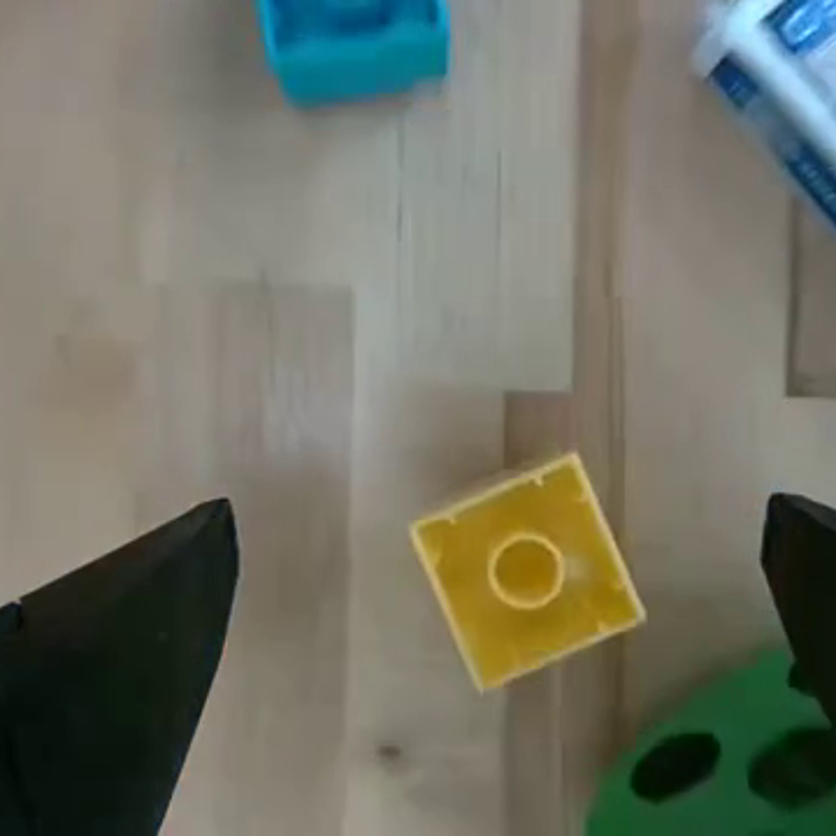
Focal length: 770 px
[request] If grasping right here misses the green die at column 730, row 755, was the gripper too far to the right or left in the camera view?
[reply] Left.
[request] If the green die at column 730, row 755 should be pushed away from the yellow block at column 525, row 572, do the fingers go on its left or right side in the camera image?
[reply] Left.
